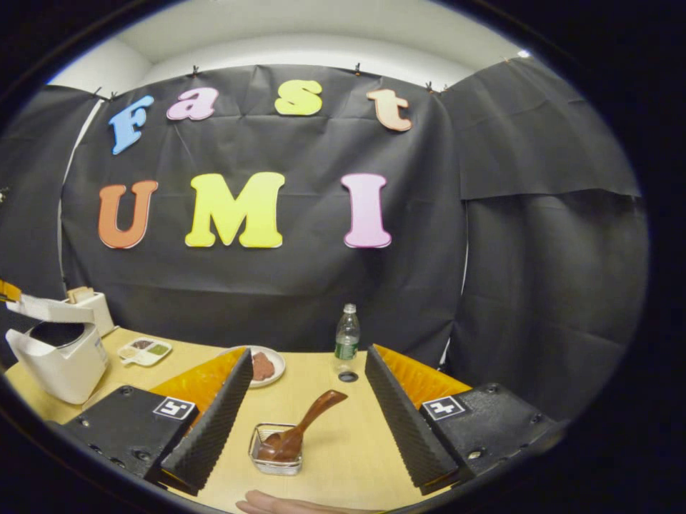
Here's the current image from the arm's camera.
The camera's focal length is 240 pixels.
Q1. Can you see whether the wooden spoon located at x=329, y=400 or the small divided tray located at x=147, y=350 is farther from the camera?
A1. The small divided tray.

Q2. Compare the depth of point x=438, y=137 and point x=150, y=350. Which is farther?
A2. Point x=438, y=137.

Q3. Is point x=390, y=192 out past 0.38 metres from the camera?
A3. Yes.

